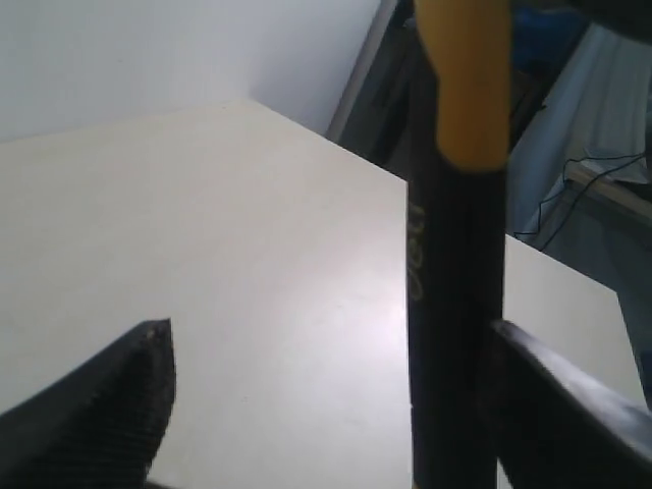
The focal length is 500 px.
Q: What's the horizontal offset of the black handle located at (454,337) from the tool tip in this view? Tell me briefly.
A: About 2.6 centimeters right.
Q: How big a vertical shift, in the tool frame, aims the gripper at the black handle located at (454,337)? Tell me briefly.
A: That's 1.1 centimeters up, gripper frame.
